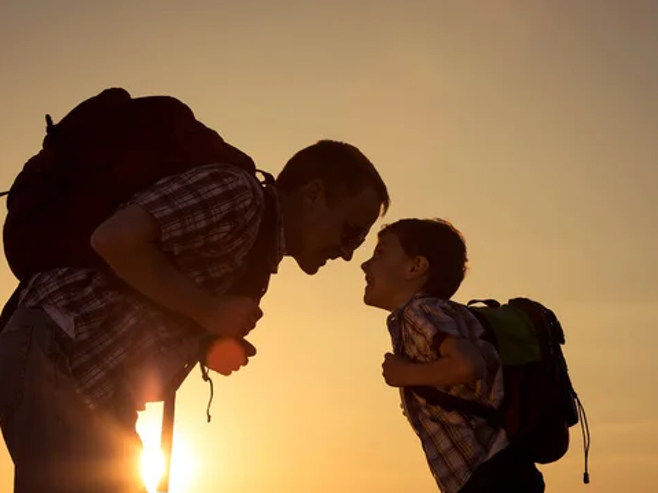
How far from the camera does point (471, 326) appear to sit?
6.45 meters

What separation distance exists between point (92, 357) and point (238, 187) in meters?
0.85

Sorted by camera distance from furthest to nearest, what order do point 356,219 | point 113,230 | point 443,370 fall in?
point 443,370, point 356,219, point 113,230

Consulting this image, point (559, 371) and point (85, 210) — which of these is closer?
point (85, 210)

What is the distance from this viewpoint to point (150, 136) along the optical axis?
4054mm

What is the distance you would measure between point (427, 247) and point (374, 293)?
51 cm

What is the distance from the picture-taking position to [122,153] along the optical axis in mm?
4016

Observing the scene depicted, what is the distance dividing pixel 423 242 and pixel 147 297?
396 centimetres

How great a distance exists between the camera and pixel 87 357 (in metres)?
3.95

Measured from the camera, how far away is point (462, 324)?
21.1ft

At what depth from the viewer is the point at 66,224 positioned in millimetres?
4004

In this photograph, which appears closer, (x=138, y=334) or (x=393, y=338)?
(x=138, y=334)

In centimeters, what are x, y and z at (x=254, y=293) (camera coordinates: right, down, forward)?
(-31, 19, 432)

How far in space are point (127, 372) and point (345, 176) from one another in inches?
60.7

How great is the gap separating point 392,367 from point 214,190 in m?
2.77

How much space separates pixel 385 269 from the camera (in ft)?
25.2

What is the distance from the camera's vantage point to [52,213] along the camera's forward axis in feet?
13.1

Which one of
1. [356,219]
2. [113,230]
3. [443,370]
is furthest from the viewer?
[443,370]

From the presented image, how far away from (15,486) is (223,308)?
1.02 m

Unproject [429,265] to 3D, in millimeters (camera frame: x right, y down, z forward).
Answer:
(726, 139, 7591)

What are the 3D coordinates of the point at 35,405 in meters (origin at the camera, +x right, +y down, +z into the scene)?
(-1.10, 0.60, 3.92)

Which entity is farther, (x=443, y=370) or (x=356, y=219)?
(x=443, y=370)

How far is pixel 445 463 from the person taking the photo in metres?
6.22
